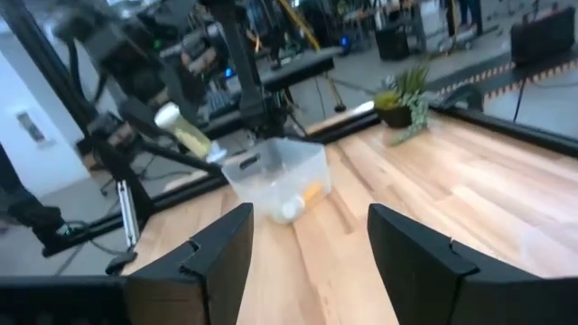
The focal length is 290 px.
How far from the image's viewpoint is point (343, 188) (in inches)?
20.61

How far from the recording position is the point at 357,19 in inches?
213.45

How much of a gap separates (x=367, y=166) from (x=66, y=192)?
5907 millimetres

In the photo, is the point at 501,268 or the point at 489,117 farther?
the point at 489,117

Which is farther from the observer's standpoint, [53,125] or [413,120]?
[53,125]

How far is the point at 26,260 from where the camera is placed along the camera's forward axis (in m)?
3.002

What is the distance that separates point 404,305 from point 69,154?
618.7 centimetres

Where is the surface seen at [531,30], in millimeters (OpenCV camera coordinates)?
(2180, -1195, 2581)

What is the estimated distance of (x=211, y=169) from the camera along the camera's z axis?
0.709 metres

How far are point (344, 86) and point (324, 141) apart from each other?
12.718 ft

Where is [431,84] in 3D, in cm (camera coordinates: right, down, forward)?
(160.5, -88.9, 323.3)

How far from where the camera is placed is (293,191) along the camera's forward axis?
1.553 feet

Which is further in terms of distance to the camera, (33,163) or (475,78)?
(33,163)

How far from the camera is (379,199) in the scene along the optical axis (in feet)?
1.496

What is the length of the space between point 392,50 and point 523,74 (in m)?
2.302

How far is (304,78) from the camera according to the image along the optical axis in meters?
1.114

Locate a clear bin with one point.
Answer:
[275,177]

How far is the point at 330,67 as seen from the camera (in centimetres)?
112.6
